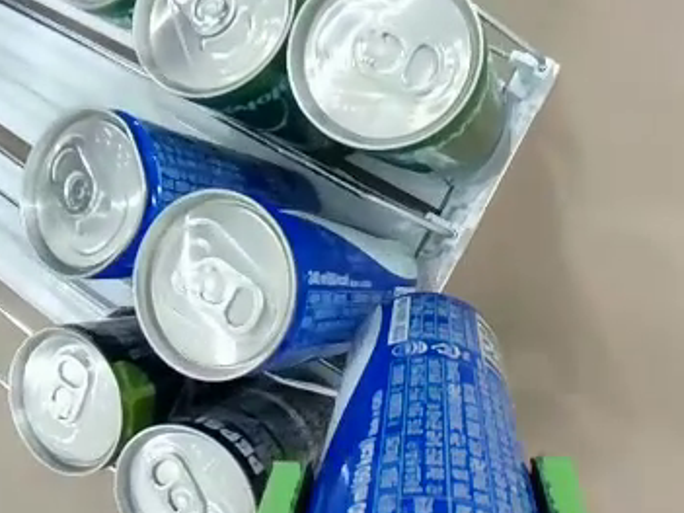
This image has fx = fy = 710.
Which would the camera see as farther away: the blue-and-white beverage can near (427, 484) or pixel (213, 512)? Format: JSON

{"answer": "pixel (213, 512)"}

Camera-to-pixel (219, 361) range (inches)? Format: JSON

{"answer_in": 7.4}

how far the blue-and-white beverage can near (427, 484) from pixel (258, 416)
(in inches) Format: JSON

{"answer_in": 5.4}

